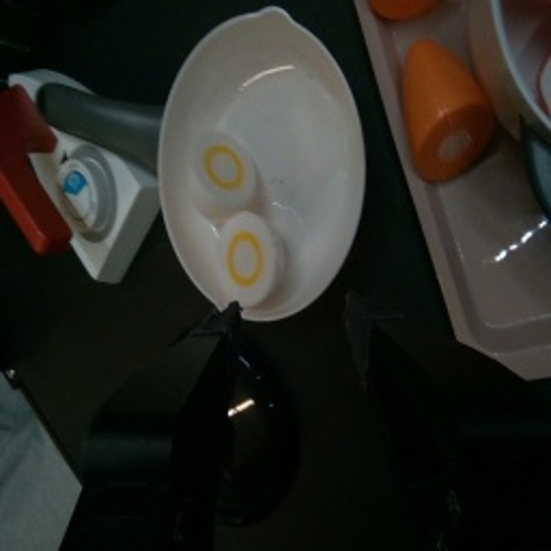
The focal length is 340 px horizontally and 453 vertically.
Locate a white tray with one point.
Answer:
(506, 291)

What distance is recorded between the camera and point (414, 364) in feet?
0.287

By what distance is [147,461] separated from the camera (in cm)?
7.0

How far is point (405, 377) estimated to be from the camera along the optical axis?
93 millimetres

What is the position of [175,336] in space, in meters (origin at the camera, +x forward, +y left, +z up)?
(0.300, 0.090, -0.042)

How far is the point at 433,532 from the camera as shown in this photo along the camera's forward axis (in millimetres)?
85

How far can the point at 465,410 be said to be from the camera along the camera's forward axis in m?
0.071

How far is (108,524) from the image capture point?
66 mm

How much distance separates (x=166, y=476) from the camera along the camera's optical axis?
0.228ft

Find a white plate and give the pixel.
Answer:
[270, 151]

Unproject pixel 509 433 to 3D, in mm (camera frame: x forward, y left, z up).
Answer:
(70, -49, -25)

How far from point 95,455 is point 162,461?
1.4cm

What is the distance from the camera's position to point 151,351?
0.313m
